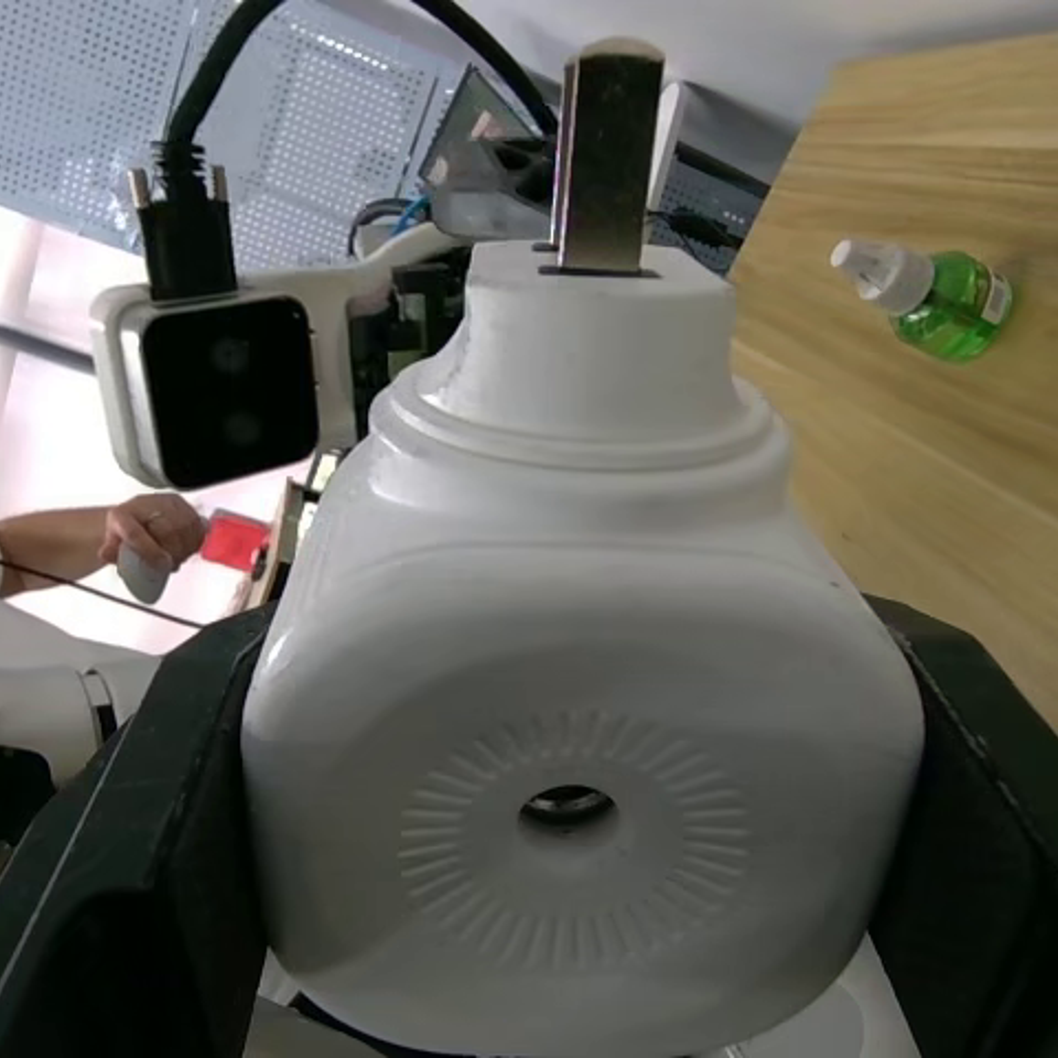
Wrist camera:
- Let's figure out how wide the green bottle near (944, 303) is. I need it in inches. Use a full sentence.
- To grasp the green bottle near (944, 303), the gripper must open about 1.6 inches.
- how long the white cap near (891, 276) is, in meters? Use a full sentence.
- The longest measurement of the white cap near (891, 276) is around 0.047 meters.
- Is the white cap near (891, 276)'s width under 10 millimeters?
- nope
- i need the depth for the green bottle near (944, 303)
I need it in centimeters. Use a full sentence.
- From where the picture was taken, the green bottle near (944, 303) is about 39.5 centimeters away.
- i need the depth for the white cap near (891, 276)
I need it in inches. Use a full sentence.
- The white cap near (891, 276) is at a depth of 15.6 inches.
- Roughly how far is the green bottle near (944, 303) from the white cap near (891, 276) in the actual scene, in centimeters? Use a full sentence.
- The vector from the green bottle near (944, 303) to the white cap near (891, 276) has a length of 2.7 centimeters.
